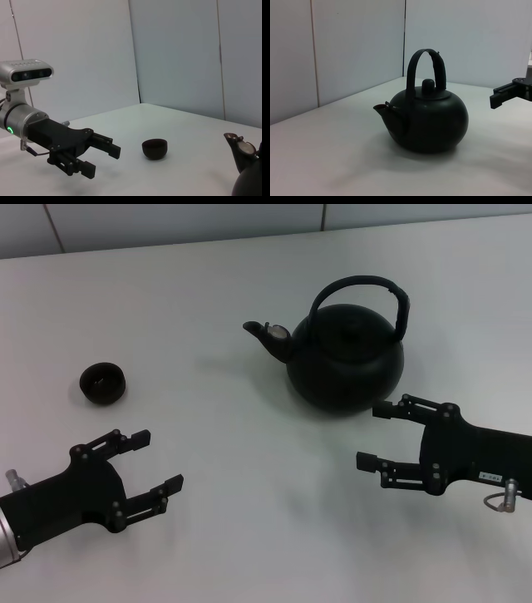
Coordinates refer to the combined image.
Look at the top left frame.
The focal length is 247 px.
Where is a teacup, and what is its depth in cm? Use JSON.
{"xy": [155, 149], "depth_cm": 46.9}
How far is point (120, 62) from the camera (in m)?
0.942
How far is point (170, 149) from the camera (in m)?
0.527
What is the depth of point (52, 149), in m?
0.354
